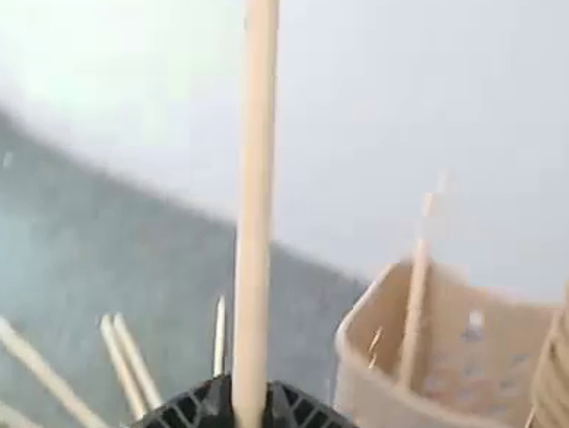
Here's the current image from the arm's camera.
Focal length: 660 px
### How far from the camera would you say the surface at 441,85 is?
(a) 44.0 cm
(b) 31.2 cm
a

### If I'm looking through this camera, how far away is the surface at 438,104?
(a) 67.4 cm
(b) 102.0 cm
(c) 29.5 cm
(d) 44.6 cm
d

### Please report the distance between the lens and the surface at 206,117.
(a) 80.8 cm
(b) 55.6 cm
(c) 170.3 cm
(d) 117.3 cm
b

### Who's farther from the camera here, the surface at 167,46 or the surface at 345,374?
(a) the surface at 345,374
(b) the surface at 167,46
b

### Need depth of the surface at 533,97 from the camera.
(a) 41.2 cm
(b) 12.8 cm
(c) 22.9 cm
a

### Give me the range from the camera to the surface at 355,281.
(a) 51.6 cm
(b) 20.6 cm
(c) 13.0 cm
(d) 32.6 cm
a

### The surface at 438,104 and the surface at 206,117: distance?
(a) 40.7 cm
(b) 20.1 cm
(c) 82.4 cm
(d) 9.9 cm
b

